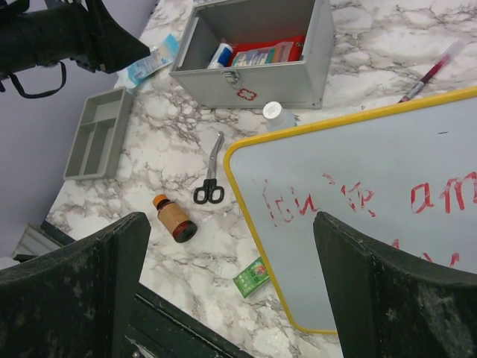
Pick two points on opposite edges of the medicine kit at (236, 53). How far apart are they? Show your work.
Physical size ≈ 27.8 cm
Edges: (178, 53), (332, 54)
Size in pixels = sqrt((332 - 178)^2 + (54 - 53)^2) = 154 px
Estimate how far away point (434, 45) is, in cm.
45.8
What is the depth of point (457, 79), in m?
0.43
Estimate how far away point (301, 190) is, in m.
0.26
